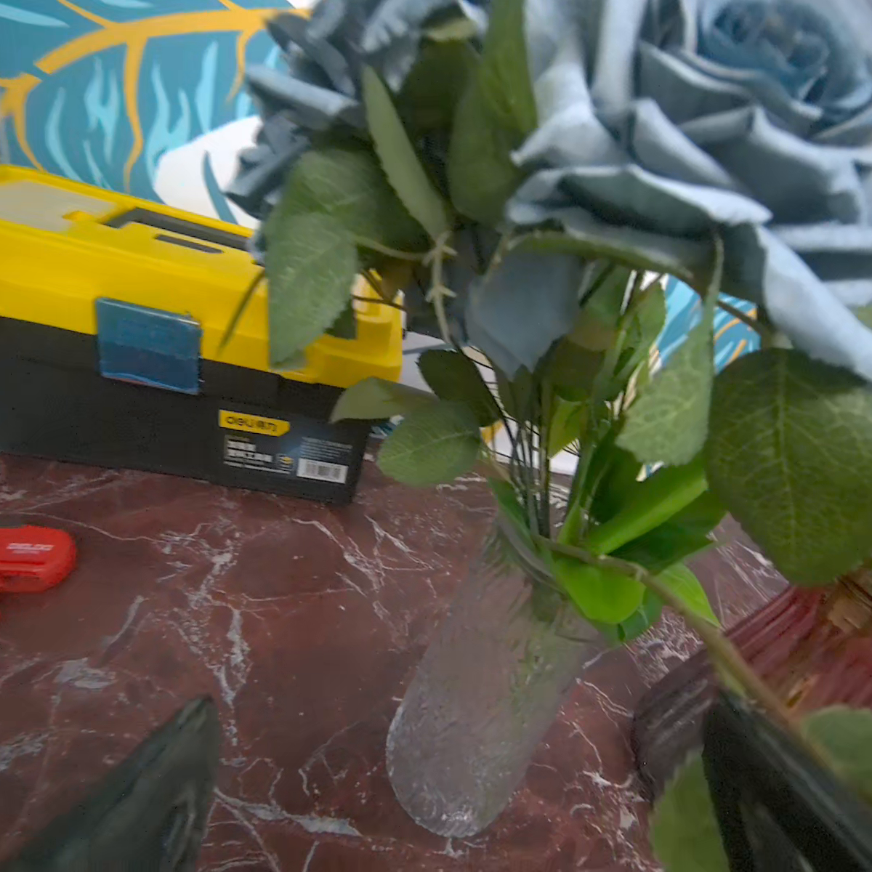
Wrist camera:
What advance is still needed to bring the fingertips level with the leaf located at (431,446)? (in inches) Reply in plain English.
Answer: The leaf located at (431,446) lies ahead of the gripper tips, along the gripper axis, by 4.2 in.
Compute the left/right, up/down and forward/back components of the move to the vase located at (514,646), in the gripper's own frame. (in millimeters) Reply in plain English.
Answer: Measured from the fingertips in gripper coordinates, the vase located at (514,646) lies 24 mm right, 93 mm down and 96 mm forward.
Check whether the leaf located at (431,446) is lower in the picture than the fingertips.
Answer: No.
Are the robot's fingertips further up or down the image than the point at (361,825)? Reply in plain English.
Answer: In the image, the robot's fingertips appear further up.
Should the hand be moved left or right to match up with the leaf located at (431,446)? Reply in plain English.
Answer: With the gripper as reference, the leaf located at (431,446) sits to the left.
